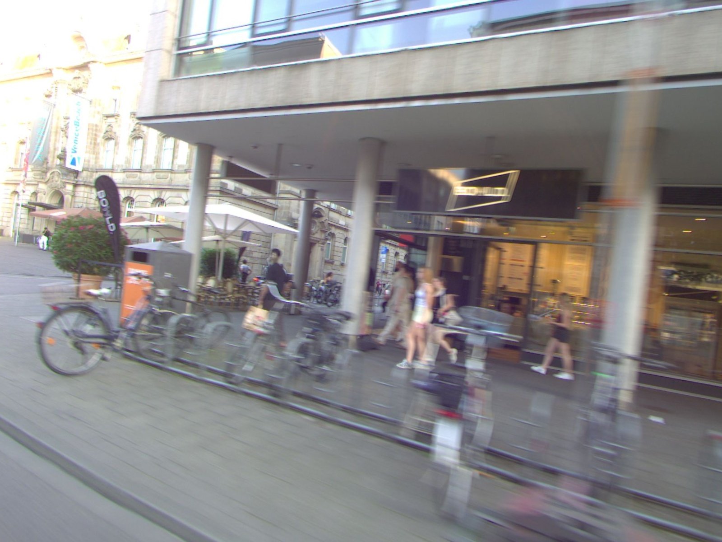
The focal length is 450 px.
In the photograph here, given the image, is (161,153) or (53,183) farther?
(53,183)

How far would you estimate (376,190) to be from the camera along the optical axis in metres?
8.19

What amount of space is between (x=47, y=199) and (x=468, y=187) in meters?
46.7

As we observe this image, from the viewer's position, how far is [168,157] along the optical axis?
36.3m

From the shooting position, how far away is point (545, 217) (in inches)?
259

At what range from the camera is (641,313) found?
6.07 m

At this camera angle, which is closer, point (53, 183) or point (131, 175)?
point (131, 175)

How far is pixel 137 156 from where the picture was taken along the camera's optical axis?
38.1m

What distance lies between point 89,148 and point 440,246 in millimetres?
39759

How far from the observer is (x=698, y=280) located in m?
11.7

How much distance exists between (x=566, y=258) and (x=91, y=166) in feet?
136

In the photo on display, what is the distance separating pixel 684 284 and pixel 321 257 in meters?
32.4

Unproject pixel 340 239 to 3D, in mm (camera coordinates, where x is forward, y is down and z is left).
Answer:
(46733, -3171, 2072)

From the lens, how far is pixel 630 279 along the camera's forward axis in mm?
6064

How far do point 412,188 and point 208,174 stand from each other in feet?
16.8

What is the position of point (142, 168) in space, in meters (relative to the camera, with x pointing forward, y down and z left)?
(37.35, -8.14, 18.03)

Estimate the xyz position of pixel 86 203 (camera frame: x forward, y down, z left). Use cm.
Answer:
(4006, -578, 2432)

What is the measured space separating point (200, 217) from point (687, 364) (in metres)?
12.6

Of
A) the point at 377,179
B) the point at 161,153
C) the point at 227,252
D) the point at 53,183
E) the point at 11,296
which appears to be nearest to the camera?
the point at 377,179

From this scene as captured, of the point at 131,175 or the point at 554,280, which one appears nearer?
the point at 554,280

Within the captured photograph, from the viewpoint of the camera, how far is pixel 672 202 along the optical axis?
8.65m

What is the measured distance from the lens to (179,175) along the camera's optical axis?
1385 inches

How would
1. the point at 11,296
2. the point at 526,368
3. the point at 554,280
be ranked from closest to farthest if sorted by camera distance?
the point at 526,368 < the point at 11,296 < the point at 554,280
